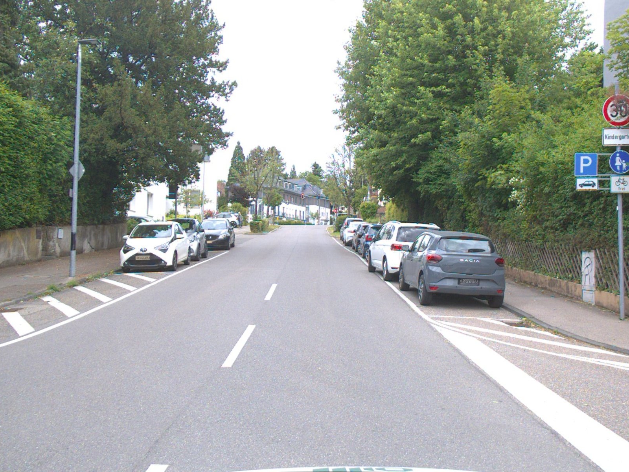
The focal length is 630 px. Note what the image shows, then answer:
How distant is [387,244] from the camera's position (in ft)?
60.5

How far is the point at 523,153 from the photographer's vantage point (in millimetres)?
16307

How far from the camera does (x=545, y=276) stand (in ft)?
53.0

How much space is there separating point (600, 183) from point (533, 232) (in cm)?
529

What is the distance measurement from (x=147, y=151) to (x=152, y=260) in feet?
17.2

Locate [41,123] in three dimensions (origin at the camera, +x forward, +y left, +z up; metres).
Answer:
(19.25, 8.21, 3.22)

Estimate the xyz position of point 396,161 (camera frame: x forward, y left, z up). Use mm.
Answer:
(30280, -3919, 3395)

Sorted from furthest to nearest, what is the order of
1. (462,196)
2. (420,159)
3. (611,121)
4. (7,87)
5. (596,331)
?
(420,159), (462,196), (7,87), (611,121), (596,331)

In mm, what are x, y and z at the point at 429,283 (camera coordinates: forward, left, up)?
(13040, -2377, -937)

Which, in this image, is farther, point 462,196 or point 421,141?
point 421,141

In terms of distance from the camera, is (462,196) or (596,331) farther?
(462,196)

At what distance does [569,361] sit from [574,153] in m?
6.85

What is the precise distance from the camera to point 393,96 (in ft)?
88.8

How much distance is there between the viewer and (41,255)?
68.6 feet

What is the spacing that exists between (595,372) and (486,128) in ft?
43.6

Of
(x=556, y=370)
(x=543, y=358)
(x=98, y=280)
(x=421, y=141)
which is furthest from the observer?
(x=421, y=141)

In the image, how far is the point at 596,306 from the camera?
1298 cm

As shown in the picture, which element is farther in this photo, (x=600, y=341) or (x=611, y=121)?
(x=611, y=121)

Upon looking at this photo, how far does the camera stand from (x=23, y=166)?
18200mm

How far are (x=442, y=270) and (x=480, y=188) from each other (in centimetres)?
929

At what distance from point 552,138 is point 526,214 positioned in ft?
10.7

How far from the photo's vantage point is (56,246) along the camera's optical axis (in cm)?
2226

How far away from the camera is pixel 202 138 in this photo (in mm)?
25042
